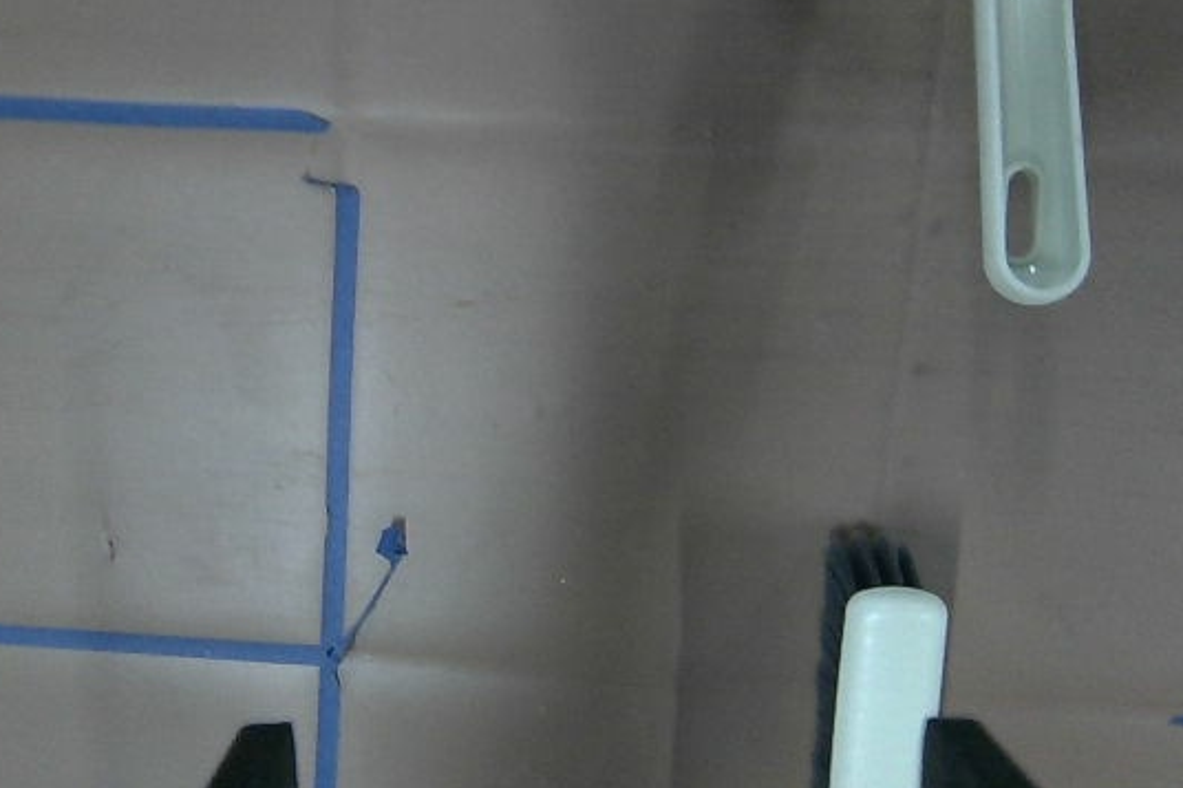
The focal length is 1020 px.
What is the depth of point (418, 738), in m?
0.46
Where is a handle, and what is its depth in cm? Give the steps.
Pixel: (1029, 104)
Edge pixels: (980, 120), (1079, 116)
Size in the image = √((1079 − 980)² + (120 − 116)²) = 99 px
True size ≈ 3.0 cm
Depth = focal length × true size ÷ size in the image = 1020 × 3.0 ÷ 99 = 30.9 cm
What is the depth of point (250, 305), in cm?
43.6
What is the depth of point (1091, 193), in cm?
41.5
